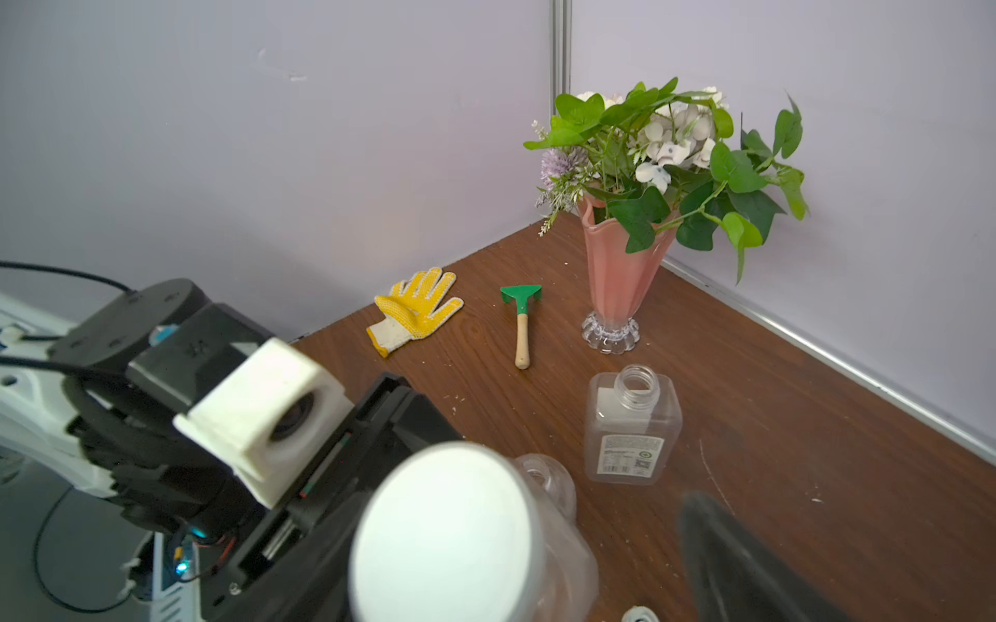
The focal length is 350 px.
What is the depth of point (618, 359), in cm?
54.9
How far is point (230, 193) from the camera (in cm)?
51.2
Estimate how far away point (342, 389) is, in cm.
13.7
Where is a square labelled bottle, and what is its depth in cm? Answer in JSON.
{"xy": [634, 411], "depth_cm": 33.1}
